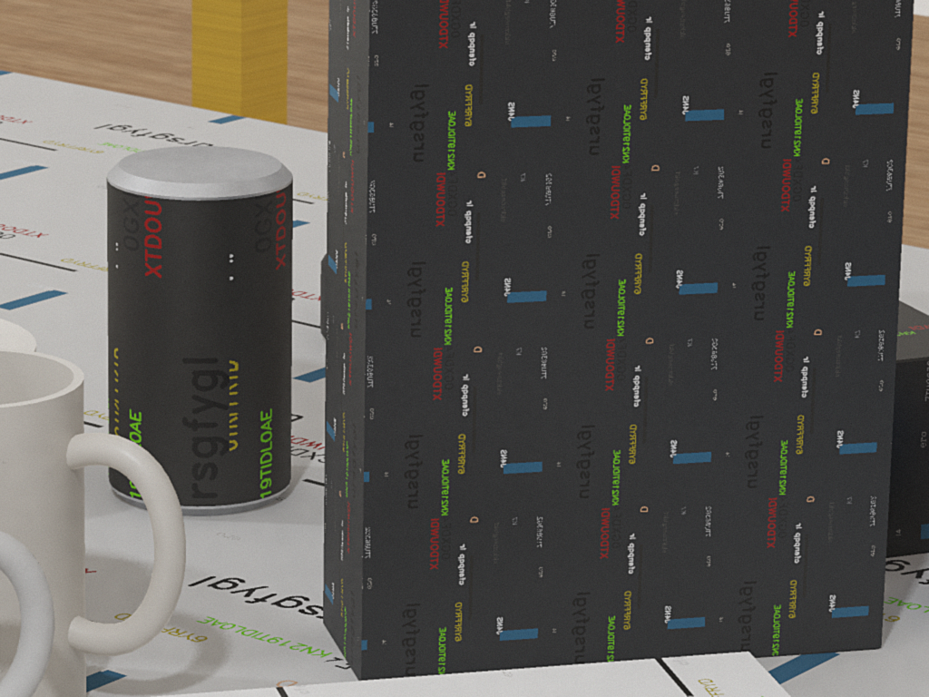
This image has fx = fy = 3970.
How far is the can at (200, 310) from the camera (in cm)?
143.1
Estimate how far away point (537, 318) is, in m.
1.235
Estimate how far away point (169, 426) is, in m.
1.403
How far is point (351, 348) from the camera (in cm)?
124.4
